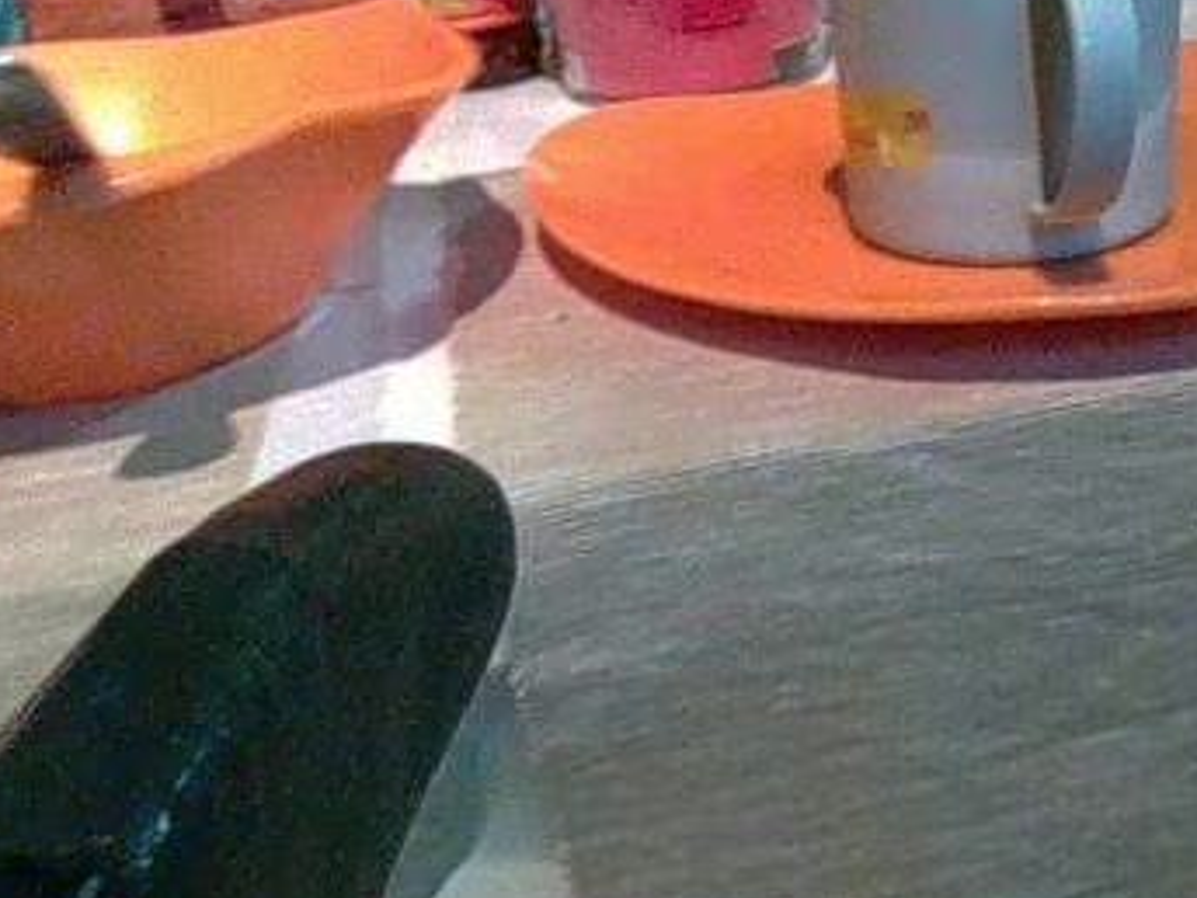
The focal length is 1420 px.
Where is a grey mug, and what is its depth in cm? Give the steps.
Position in the image: (1003, 57)
Edges: (835, 66), (1179, 54)
Size in pixels = √((1179 - 835)² + (66 - 54)²) = 344 px
Real size ≈ 7.3 cm
Distance from the camera = focal length · real size / size in pixels = 1420 · 7.3 / 344 = 30.1 cm
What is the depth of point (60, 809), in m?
0.060
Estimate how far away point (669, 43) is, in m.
0.507
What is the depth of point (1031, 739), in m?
0.293
